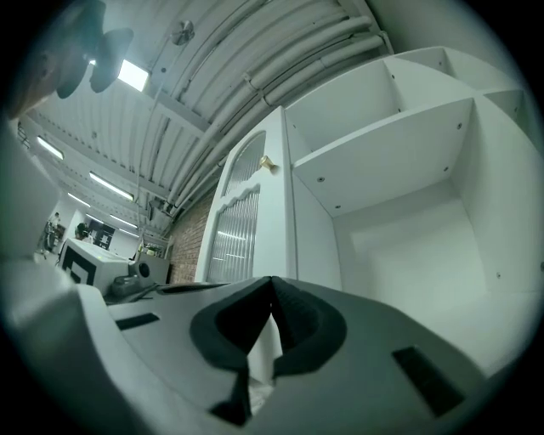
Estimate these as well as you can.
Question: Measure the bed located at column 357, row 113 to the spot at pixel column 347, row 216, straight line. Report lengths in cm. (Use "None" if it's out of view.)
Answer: None

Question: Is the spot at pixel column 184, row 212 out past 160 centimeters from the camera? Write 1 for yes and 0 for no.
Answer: 1

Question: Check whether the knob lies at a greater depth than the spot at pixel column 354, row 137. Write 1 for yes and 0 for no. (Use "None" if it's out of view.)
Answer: 1

